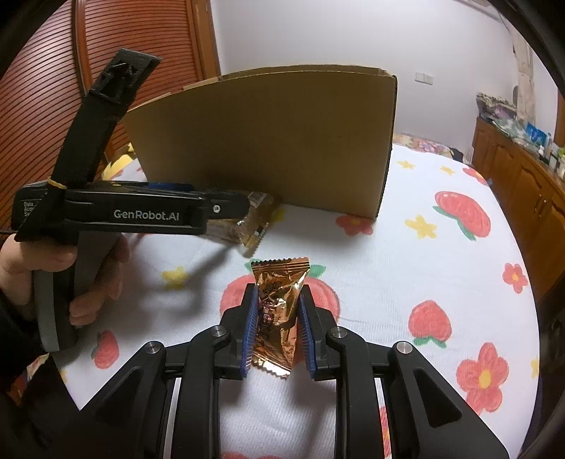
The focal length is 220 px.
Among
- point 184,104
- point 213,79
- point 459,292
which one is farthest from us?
point 213,79

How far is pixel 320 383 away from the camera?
96 millimetres

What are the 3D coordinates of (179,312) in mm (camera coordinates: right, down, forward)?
(-69, 55, 136)

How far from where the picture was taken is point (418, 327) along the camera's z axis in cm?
10.7

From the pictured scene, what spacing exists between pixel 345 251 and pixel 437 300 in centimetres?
8.1

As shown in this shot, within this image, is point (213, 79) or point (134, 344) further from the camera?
point (213, 79)

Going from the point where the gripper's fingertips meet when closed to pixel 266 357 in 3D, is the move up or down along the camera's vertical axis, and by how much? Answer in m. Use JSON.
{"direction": "down", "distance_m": 0.030}

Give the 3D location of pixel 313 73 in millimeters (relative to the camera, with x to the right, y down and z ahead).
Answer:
(23, -102, 110)

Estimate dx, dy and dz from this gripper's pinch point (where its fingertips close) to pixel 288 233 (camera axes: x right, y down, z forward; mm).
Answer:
(8, -37, 50)

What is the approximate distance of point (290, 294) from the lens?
11.3 centimetres

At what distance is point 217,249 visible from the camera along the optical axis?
0.576 feet

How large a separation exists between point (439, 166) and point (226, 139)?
0.940ft

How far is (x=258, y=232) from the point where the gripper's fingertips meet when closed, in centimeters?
6.6

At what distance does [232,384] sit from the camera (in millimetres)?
99

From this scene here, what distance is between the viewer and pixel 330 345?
72 mm

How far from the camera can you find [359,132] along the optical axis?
0.423ft

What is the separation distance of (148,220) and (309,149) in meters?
0.12

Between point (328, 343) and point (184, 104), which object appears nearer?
point (328, 343)

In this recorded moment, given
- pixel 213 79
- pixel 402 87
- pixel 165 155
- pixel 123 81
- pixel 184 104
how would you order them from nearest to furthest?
pixel 123 81, pixel 184 104, pixel 165 155, pixel 213 79, pixel 402 87

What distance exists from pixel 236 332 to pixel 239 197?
0.321 ft

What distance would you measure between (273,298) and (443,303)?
11.8 centimetres

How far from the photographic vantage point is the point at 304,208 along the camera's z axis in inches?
7.86

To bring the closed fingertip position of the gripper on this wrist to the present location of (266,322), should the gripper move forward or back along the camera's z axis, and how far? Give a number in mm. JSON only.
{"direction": "back", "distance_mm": 20}

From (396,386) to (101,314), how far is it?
0.695 ft

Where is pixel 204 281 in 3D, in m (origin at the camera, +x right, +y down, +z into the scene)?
(-0.054, 0.035, 0.154)

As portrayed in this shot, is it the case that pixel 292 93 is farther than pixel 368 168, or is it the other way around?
pixel 368 168

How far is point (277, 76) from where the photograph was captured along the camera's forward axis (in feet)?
0.39
